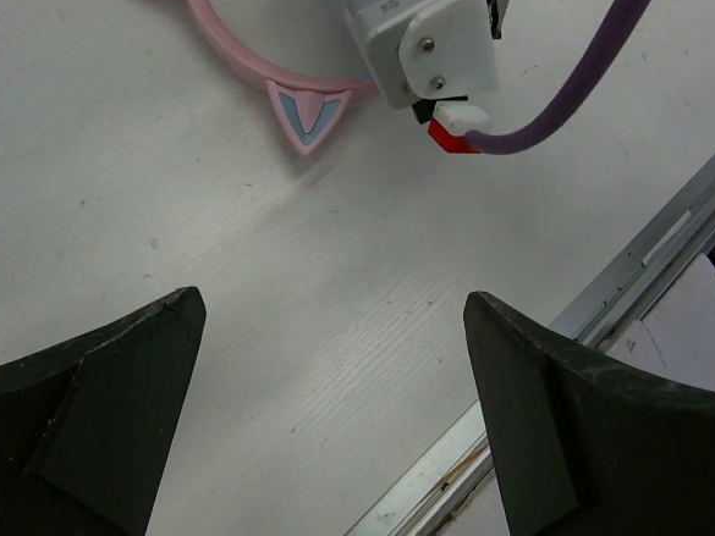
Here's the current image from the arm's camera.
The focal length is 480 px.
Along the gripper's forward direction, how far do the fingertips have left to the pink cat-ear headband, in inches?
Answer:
6.7 inches
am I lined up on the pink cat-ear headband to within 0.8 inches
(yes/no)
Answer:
No
